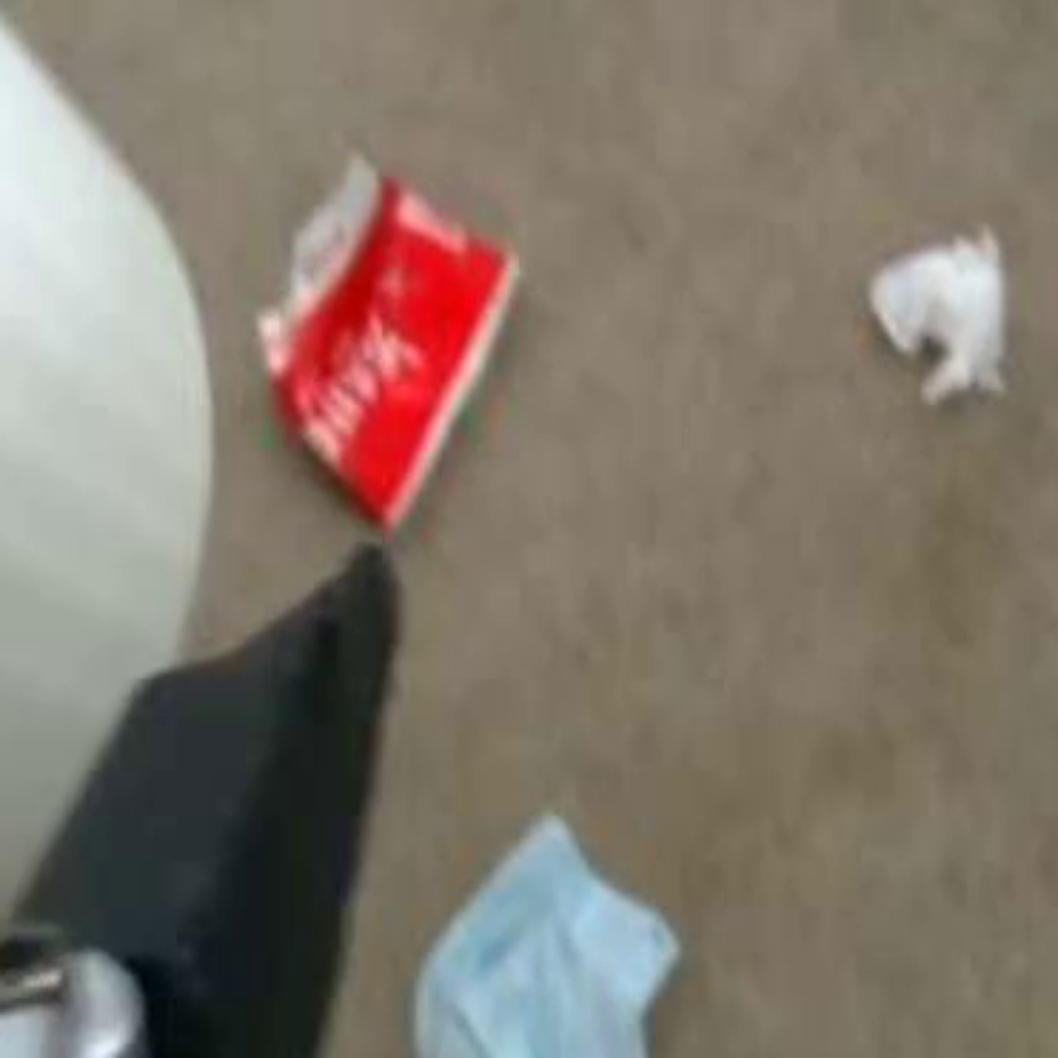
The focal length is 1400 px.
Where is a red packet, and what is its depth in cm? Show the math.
Position in the image: (386, 340)
Opposite edges: (311, 457), (439, 211)
Size in pixels = sqrt((439 - 311)^2 + (457 - 211)^2) = 277 px
Physical size: about 14.2 cm
Distance from the camera = focal length * physical size / size in pixels = 1400 * 14.2 / 277 = 71.8 cm
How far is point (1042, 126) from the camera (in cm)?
93.2
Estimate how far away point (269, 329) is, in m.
0.69
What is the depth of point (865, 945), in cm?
60.2
